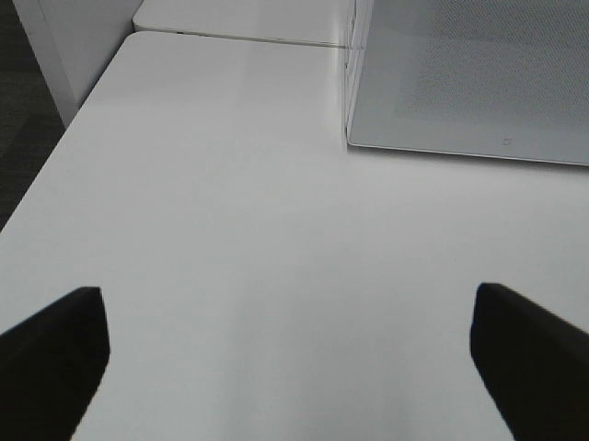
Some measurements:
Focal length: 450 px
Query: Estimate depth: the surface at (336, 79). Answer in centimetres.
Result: It's about 63.4 cm away.
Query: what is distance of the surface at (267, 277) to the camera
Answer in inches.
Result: It's roughly 16.2 in from the lens.
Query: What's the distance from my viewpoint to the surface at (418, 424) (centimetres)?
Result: 33.2 cm, roughly.
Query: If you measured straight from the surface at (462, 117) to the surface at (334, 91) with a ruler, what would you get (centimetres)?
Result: 19.2 cm or so.
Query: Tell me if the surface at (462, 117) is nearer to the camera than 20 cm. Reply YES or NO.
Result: NO.
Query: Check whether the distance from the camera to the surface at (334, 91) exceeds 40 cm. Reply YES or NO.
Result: YES.
